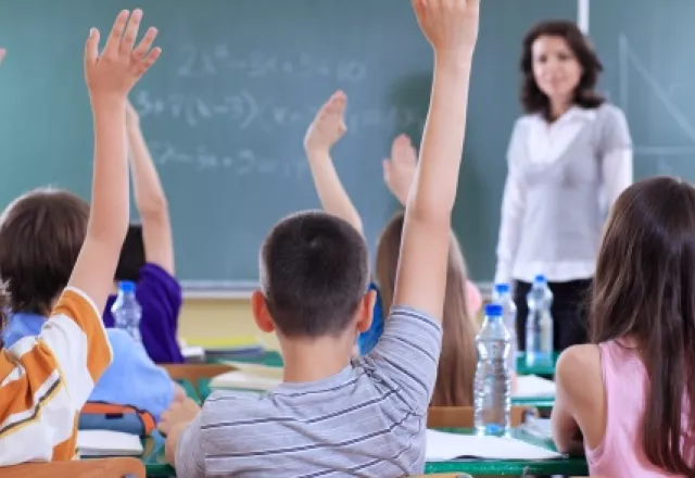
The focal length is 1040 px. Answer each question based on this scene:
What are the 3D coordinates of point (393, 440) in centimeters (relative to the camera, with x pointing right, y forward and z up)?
(7, 157, -30)

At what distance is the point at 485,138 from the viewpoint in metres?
5.05

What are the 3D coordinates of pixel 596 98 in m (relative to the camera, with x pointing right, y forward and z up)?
(1.09, 4.56, 0.62)

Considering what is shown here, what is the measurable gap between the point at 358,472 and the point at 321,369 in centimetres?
17

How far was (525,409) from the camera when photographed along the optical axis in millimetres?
2547

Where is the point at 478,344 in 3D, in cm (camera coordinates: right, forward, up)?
(36, 283, -29)

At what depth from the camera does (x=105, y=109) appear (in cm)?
170

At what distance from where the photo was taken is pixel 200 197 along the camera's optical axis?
16.1ft

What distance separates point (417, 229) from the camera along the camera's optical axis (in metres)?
1.59

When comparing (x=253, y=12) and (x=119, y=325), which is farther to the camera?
(x=253, y=12)

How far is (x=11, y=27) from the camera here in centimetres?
479

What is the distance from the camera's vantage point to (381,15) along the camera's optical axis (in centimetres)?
496

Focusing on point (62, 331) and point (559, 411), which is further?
point (559, 411)

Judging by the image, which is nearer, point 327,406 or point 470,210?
point 327,406

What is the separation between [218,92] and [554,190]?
5.31ft

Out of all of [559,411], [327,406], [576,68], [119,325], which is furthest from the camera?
[576,68]

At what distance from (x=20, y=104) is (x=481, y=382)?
2981 mm

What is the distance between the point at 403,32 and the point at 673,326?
3.22 m

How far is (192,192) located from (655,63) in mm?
2317

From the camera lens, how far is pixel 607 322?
2072mm

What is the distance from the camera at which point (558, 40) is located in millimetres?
4613

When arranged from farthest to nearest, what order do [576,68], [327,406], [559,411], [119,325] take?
1. [576,68]
2. [119,325]
3. [559,411]
4. [327,406]

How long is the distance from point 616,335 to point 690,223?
263 mm
